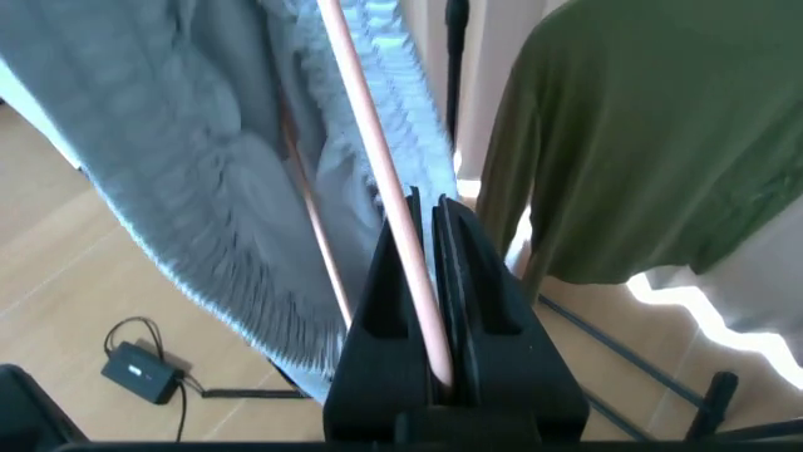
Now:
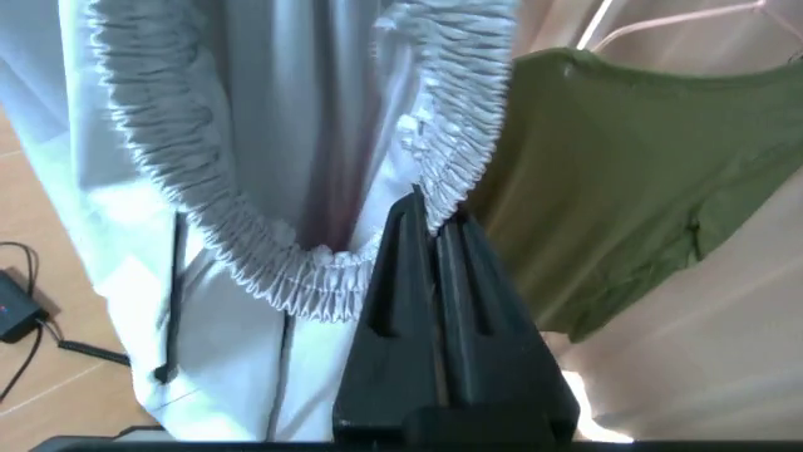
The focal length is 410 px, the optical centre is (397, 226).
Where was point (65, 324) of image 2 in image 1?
[200, 377]
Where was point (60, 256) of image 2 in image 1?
[174, 318]
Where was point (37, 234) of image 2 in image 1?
[149, 303]
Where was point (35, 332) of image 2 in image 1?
[179, 389]
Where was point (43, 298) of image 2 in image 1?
[173, 358]
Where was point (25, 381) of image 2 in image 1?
[188, 432]
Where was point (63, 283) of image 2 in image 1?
[185, 340]
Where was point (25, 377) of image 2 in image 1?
[187, 429]
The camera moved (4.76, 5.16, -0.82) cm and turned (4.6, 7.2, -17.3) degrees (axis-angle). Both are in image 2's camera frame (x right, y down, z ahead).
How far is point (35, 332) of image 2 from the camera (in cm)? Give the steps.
Match in image 1: (179, 389)
Lens distortion: small
With the camera's turn undone = (179, 389) rotated by (-4.6, -7.2, 17.3) degrees = (50, 354)
Parallax in y = 354 - 332 = 22 px
Pixels from centre = 354 - 226 = 128 px
Depth = (focal length · move down - pixels from centre · move ahead) / parallax = (410 · 5.16 - 128 · (-0.82)) / 22 = (2115.6 - (-104.96)) / 22 = 2220.56 / 22 = 100.9 cm
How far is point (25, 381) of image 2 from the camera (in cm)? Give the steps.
Match in image 1: (188, 432)
Lens distortion: small
With the camera's turn undone = (188, 432) rotated by (-4.6, -7.2, 17.3) degrees = (42, 405)
Parallax in y = 405 - 381 = 24 px
Pixels from centre = 405 - 226 = 179 px
Depth = (focal length · move down - pixels from centre · move ahead) / parallax = (410 · 5.16 - 179 · (-0.82)) / 24 = (2115.6 - (-146.78)) / 24 = 2262.38 / 24 = 94.3 cm
